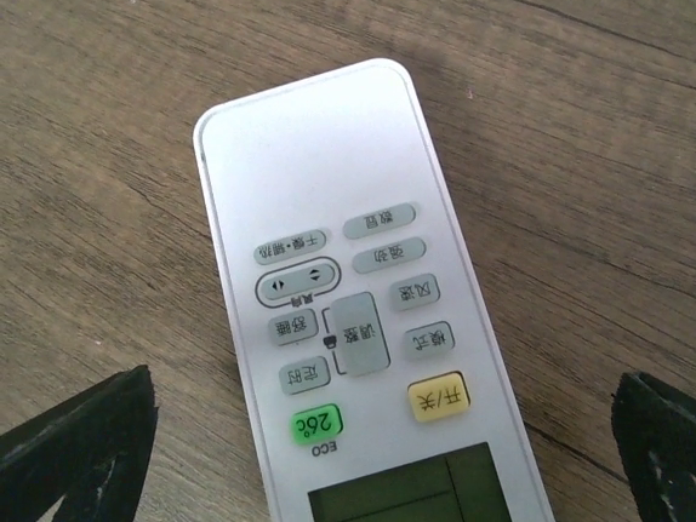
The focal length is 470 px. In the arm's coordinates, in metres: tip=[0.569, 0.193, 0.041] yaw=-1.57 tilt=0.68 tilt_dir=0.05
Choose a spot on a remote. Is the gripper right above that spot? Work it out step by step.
Remote: pixel (383, 412)
Going straight down, the gripper lands at: (393, 401)
Gap right in the image ~ -0.002 m
Gap up in the image ~ -0.002 m
Image right, in the arm's axes = (cos(yaw), sin(yaw)) = (cos(-1.57), sin(-1.57)) = (0.001, -1.000)
Image up, in the arm's axes = (-sin(yaw), cos(yaw)) = (1.000, 0.001)
Move = gap right * image right + gap up * image up = -0.002 * (0.001, -1.000) + (-0.002) * (1.000, 0.001) = (-0.002, 0.002) m
New position = tip + move = (0.569, 0.193) + (-0.002, 0.002) = (0.567, 0.195) m
Distance to move = sqrt((-0.002)**2 + 0.002**2) = 0.003 m
Lined up (within 0.02 m)? 0.003 < 0.02, so yes
